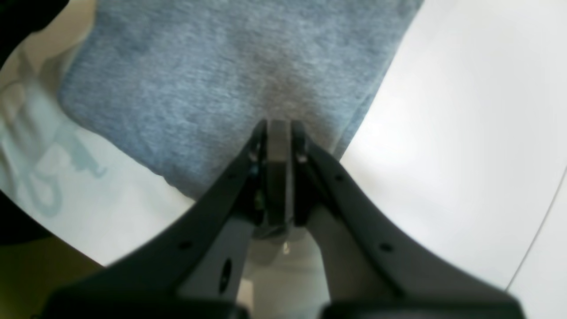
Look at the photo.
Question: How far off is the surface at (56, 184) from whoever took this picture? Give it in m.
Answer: Close to 0.23 meters.

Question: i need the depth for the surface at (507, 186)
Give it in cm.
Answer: Looks like 15 centimeters.

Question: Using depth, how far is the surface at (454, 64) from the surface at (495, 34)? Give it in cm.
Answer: My estimate is 3 centimeters.

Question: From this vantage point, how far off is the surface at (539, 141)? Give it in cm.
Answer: Roughly 15 centimeters from the viewpoint.

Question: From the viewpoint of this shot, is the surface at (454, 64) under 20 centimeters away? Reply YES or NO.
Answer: YES

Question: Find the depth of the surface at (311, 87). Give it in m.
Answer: Its depth is about 0.16 meters.

